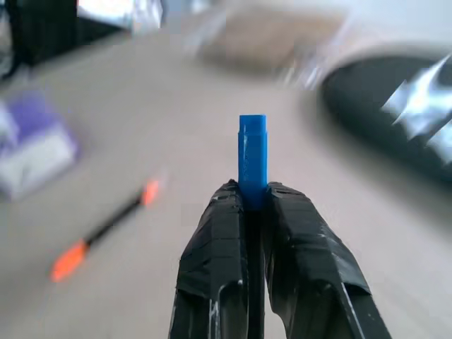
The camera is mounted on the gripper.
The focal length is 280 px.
Q: What is the true length of the slim blue-capped black pen, not its size in pixels?
A: 1.2 inches
Q: Find the depth of the slim blue-capped black pen.
A: 3.6 inches
